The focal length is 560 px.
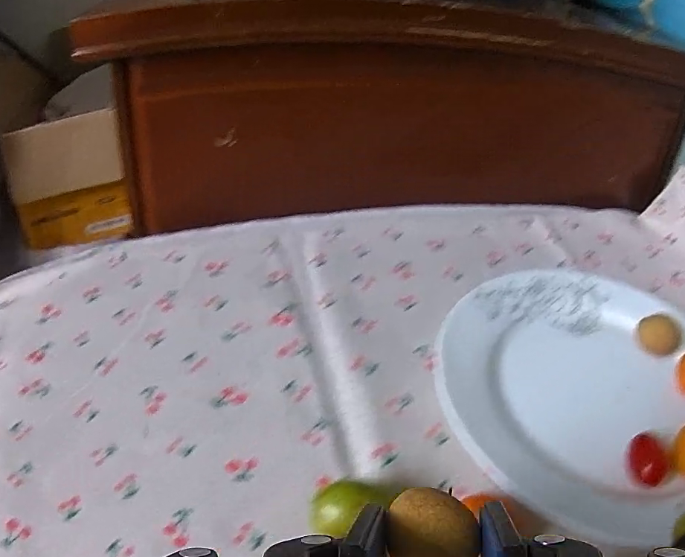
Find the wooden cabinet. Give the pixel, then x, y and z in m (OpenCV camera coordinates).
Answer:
(392,128), at (0.032, -0.106, 0.381)

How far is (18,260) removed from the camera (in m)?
0.510

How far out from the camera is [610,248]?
409 millimetres

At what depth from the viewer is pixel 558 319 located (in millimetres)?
330

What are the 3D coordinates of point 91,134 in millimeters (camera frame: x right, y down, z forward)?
(-226, -135, 453)

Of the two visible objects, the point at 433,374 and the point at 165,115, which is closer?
the point at 433,374

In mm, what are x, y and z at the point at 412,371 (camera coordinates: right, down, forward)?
(37, 50, 294)

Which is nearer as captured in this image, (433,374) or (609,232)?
(433,374)

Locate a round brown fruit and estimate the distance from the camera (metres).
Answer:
[434, 535], 0.123 metres

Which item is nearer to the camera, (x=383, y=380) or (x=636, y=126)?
(x=383, y=380)

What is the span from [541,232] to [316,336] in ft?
0.683

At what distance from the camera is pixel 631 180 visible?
44.4 cm

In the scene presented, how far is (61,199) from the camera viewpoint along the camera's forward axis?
0.486 metres

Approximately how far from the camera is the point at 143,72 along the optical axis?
0.322 metres

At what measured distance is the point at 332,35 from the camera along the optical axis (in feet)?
1.044

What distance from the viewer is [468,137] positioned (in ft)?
1.295

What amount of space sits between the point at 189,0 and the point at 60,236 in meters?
0.307

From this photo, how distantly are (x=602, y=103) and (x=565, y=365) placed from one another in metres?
0.226

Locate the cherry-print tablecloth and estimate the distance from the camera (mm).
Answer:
(154, 404), 271 mm

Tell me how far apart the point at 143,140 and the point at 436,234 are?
0.218m
